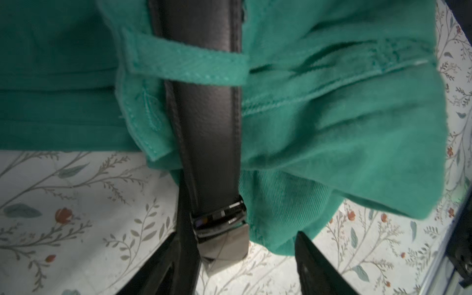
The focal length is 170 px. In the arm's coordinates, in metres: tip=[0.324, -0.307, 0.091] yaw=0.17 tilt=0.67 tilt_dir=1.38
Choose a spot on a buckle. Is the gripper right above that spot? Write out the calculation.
Buckle: at (218, 254)
Going straight down, the gripper lands at: (216, 212)
Gap right in the picture: about -0.004 m
Gap up in the picture: about -0.021 m
Picture right, in the arm's axes = (cos(yaw), sin(yaw)) = (cos(0.17), sin(0.17)) = (0.986, 0.169)
Picture up, in the arm's axes = (-sin(yaw), cos(yaw)) = (-0.169, 0.986)
Move = gap right * picture right + gap up * picture up = -0.004 * (0.986, 0.169) + (-0.021) * (-0.169, 0.986) = (0.000, -0.021) m
New position = tip + move = (0.324, -0.307) + (0.000, -0.021) = (0.324, -0.328) m
Length of the move = sqrt(0.000^2 + (-0.021)^2) = 0.021 m
Lined up (within 0.02 m)? 0.021 >= 0.02, so no
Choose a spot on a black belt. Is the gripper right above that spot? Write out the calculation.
Black belt: at (202, 23)
Going straight down, the gripper lands at: (216, 212)
Gap right in the picture: about -0.024 m
Gap up in the picture: about 0.084 m
Picture right, in the arm's axes = (cos(yaw), sin(yaw)) = (cos(0.17), sin(0.17)) = (0.986, 0.169)
Picture up, in the arm's axes = (-sin(yaw), cos(yaw)) = (-0.169, 0.986)
Move = gap right * picture right + gap up * picture up = -0.024 * (0.986, 0.169) + 0.084 * (-0.169, 0.986) = (-0.038, 0.079) m
New position = tip + move = (0.324, -0.307) + (-0.038, 0.079) = (0.286, -0.228) m
Length of the move = sqrt((-0.038)^2 + 0.079^2) = 0.088 m
Lined up (within 0.02 m)? 0.088 >= 0.02, so no
